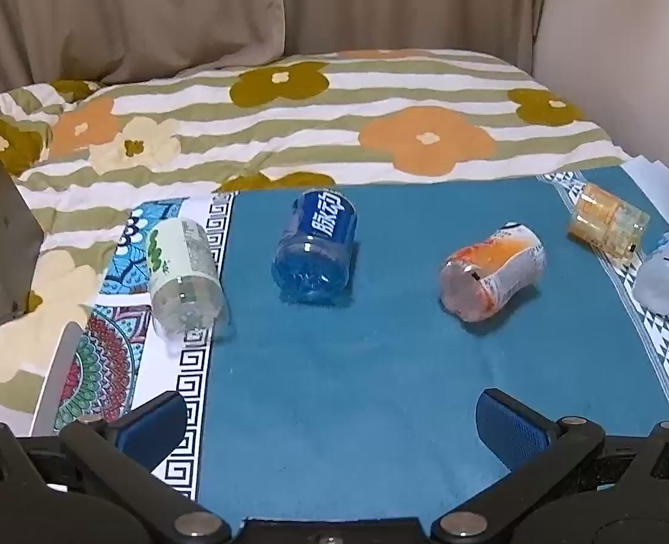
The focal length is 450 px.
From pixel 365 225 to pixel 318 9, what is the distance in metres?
1.12

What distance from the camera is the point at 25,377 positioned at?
0.55 m

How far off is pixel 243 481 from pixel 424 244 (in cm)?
27.7

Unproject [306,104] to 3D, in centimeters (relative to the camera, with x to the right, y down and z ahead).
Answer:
(-6.5, -39.8, 101.7)

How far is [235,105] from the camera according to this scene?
1049mm

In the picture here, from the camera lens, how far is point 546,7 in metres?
1.11

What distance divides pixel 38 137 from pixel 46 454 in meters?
1.33

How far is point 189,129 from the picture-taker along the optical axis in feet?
3.31

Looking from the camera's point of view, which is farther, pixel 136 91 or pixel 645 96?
pixel 136 91

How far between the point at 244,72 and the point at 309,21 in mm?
325

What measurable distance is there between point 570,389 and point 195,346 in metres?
0.31

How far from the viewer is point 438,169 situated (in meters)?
0.83

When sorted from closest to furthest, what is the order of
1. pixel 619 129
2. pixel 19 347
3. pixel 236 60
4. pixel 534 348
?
pixel 534 348, pixel 19 347, pixel 619 129, pixel 236 60

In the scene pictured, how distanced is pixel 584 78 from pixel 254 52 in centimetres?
96.5

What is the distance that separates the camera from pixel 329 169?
849 mm

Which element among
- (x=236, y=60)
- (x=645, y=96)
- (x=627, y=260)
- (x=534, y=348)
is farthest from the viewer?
(x=236, y=60)

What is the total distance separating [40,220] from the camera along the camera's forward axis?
32.63 inches

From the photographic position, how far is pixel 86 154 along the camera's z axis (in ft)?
3.23

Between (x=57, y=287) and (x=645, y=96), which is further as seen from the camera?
(x=645, y=96)

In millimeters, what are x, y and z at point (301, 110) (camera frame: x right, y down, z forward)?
(-75, -378, 1005)

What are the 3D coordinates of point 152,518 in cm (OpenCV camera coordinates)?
(-2.9, 3.8, 5.9)

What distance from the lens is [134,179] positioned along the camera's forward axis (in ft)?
2.89

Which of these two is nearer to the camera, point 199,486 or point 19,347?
point 199,486
